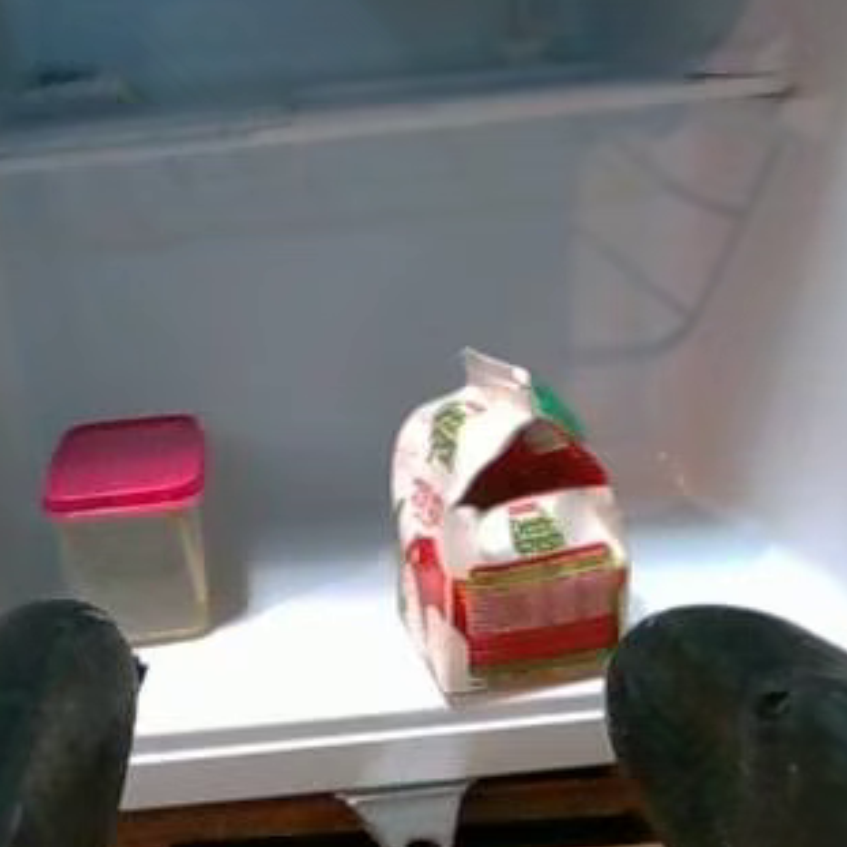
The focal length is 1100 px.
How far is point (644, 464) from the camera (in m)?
0.524
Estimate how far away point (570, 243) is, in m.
0.496
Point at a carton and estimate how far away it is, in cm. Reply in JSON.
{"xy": [513, 554], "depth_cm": 35.4}
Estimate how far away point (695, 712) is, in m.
0.087
